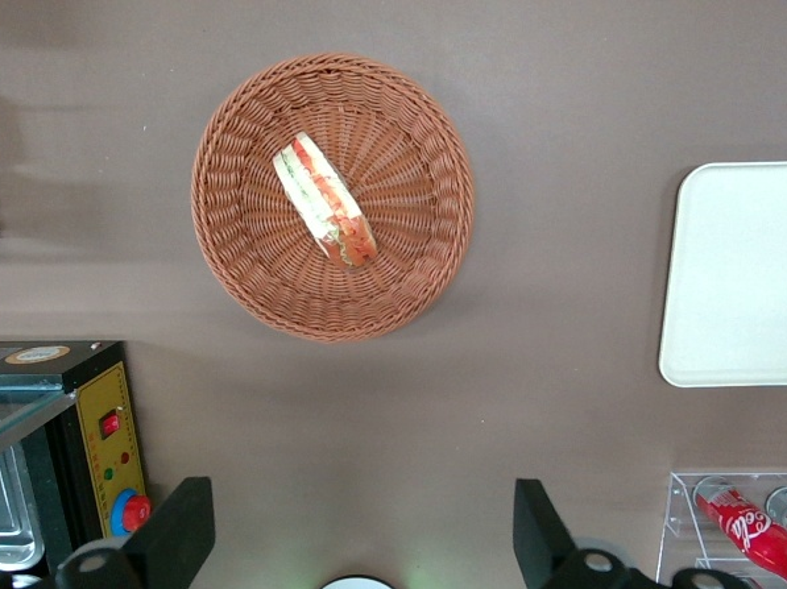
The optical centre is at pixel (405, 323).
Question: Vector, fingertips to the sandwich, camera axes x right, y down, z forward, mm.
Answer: [-63, -169, 314]

